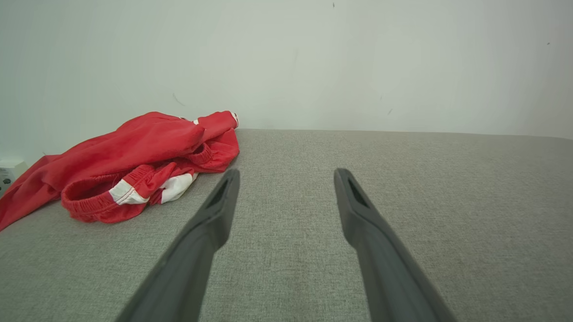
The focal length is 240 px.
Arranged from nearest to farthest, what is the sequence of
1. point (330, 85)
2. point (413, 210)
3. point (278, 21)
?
1. point (413, 210)
2. point (278, 21)
3. point (330, 85)

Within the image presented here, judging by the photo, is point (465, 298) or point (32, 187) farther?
point (32, 187)

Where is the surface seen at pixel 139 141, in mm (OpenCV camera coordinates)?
(-184, -24, 290)

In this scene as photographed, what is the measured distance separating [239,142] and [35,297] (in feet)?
0.957

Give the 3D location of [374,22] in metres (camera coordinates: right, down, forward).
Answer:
(0.200, -0.316, 0.524)

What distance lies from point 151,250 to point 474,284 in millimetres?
280

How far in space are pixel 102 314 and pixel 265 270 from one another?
12.6cm

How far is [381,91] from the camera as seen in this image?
59.6 cm

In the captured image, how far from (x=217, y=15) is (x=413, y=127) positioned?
1.859 feet

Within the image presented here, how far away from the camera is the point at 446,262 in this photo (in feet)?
0.685

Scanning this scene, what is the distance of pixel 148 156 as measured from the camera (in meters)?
0.264

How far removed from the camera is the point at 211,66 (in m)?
0.565

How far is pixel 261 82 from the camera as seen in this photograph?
0.583 metres

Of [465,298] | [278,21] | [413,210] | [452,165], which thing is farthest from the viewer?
[278,21]

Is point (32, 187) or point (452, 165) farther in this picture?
point (452, 165)

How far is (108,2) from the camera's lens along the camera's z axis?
19.58 inches

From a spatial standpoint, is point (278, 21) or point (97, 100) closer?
point (278, 21)

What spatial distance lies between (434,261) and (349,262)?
7.6 centimetres

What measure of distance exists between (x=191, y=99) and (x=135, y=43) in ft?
0.584

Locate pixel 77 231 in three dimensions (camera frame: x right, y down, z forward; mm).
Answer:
(-215, 73, 235)

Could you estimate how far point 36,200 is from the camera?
268 mm

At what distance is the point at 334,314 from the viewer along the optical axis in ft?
0.577

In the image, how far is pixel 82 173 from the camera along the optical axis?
27.2 centimetres
